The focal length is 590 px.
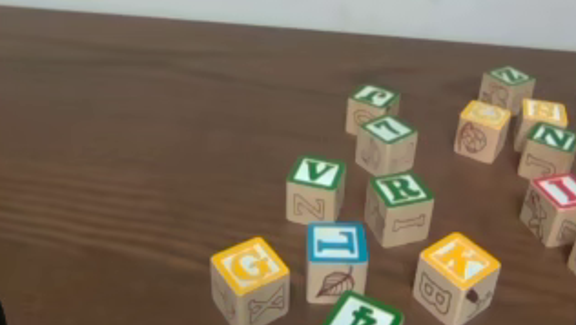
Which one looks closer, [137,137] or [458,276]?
[458,276]

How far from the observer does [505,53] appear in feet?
1.880

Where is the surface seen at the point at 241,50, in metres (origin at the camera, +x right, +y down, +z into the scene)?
(-0.045, -0.109, 0.569)

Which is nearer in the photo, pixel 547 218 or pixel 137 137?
pixel 547 218

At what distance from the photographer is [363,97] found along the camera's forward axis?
437 mm

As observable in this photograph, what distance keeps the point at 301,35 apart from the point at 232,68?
99mm

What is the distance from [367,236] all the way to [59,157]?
22.3 centimetres

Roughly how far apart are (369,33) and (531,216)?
303mm

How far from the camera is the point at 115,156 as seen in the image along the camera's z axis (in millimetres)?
422

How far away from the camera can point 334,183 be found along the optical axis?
350 millimetres

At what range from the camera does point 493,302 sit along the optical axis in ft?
1.048

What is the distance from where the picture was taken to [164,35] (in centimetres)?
59.5

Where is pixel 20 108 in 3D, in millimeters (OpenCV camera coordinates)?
(-216, -44, 476)

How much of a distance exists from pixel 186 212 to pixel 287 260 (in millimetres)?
75

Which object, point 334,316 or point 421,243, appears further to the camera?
point 421,243

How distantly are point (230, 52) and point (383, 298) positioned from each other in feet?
1.051

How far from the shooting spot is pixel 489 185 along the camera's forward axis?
40.1cm

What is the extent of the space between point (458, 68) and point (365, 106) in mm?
160

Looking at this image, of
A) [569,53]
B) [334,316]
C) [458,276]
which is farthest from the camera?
[569,53]

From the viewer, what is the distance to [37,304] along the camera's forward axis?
1.027 ft

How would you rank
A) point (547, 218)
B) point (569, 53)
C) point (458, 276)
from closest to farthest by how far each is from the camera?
point (458, 276) < point (547, 218) < point (569, 53)

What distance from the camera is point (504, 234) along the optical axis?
363mm

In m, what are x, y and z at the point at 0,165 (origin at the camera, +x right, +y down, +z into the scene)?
(-0.200, 0.002, 0.412)
